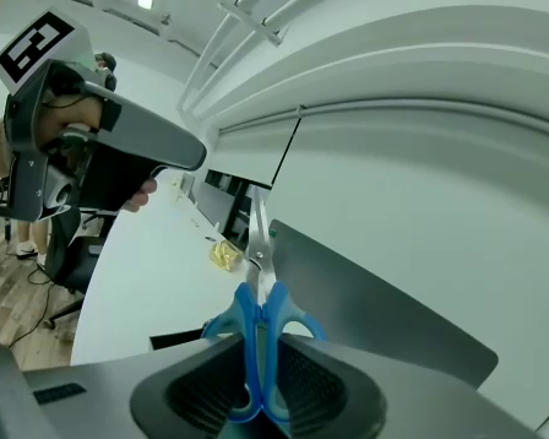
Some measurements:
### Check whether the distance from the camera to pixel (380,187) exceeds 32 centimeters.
Yes

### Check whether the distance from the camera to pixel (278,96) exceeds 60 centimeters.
Yes

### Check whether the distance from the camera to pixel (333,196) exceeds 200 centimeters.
No

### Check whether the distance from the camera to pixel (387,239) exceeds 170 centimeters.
No

